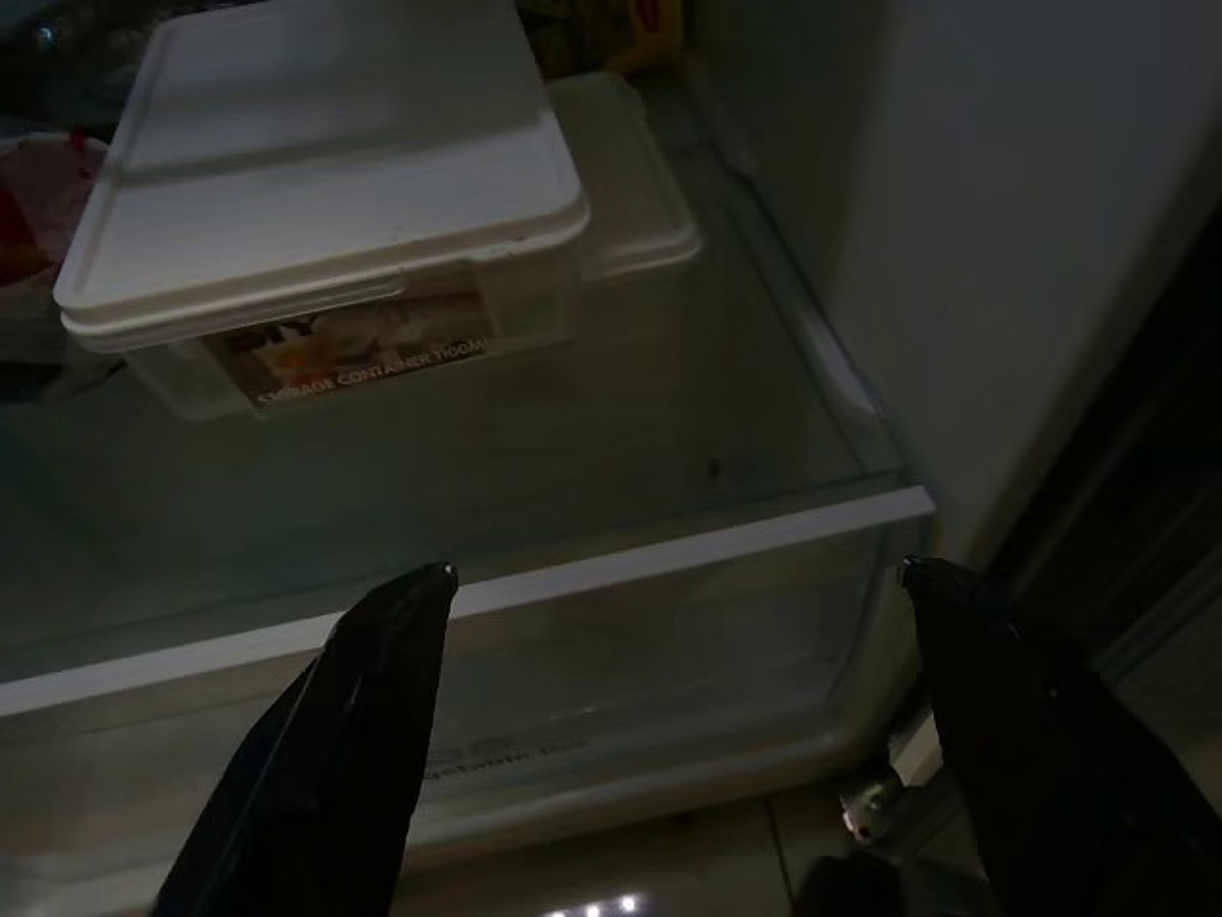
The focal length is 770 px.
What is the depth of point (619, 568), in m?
0.24
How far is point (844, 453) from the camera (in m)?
0.29
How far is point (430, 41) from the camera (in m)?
0.29
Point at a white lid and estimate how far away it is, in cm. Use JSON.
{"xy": [312, 153], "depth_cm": 24.7}
